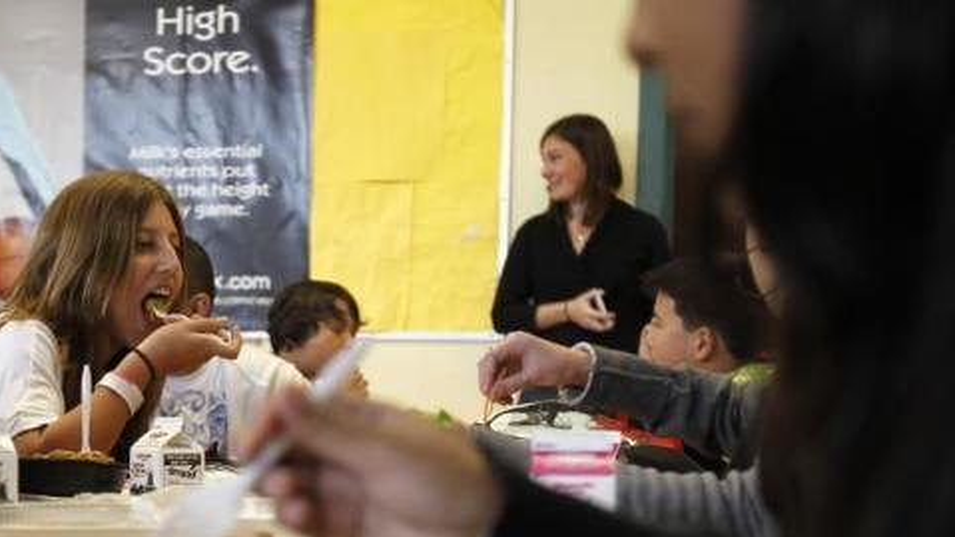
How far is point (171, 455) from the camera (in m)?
1.897
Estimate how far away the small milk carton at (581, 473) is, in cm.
133.7
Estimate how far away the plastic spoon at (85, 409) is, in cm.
202.5
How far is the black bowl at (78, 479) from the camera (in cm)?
188.4
